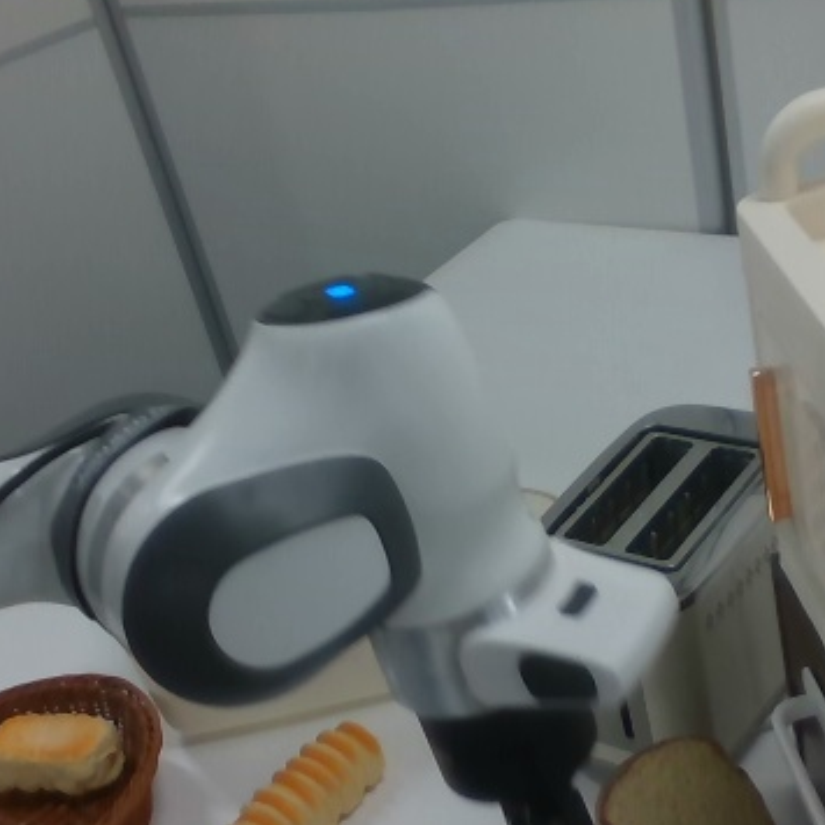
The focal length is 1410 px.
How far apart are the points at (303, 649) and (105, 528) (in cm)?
8.7
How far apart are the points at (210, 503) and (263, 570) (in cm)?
3.1
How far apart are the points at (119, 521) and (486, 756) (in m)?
0.189
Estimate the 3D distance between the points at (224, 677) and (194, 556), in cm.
4.7
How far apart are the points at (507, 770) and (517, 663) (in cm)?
6.4
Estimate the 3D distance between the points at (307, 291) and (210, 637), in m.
0.144
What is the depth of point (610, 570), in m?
0.587
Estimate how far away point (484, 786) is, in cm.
60.9
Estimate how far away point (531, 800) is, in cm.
60.9
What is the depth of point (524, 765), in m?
0.601
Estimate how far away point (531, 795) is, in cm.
60.8
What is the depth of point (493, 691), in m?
0.571
